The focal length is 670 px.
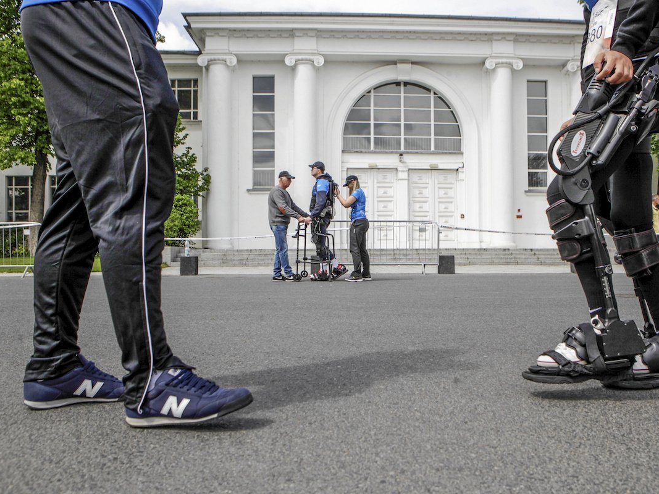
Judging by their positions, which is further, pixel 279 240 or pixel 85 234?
pixel 279 240

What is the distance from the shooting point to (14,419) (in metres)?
2.22

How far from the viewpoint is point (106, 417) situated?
2234mm

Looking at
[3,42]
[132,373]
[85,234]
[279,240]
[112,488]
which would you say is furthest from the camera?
[3,42]

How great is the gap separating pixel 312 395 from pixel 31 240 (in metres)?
12.8

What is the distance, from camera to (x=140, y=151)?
2.12 metres

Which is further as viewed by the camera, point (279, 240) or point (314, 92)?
point (314, 92)

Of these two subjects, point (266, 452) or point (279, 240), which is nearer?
point (266, 452)

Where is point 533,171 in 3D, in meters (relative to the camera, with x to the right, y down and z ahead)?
(8.14, -2.99, 26.43)

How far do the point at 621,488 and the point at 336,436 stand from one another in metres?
0.79

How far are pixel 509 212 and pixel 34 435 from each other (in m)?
24.7

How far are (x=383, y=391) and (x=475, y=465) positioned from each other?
86cm

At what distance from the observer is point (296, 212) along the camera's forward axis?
12697mm

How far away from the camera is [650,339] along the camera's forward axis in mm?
2668

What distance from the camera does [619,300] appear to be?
23.5 feet

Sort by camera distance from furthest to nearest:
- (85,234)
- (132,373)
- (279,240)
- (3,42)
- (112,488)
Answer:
(3,42) → (279,240) → (85,234) → (132,373) → (112,488)

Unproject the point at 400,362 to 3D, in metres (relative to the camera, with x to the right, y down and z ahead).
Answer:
(0.34, 0.55, 3.17)

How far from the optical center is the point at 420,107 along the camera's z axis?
26456 mm

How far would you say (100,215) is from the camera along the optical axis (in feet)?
7.00

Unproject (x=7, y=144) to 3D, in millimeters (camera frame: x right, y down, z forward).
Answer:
(-11333, -3624, 23811)

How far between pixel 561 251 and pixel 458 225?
24315mm

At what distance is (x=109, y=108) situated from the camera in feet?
6.93

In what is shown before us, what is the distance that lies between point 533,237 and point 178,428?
25143mm
